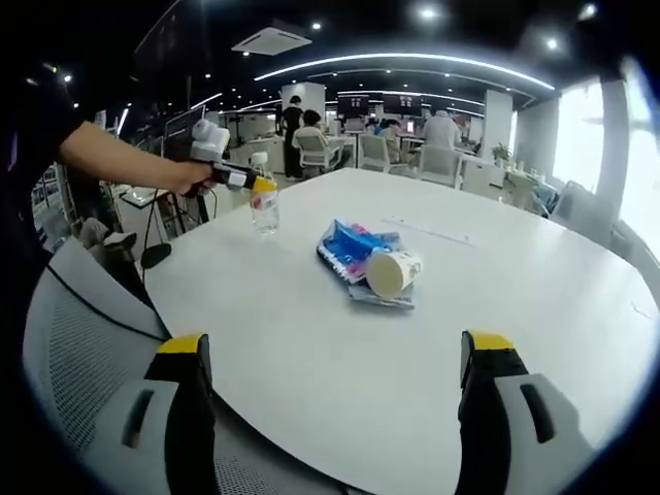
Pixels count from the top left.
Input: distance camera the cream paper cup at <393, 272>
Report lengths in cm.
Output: 30.7 centimeters
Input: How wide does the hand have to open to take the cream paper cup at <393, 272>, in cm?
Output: 8.0 centimeters
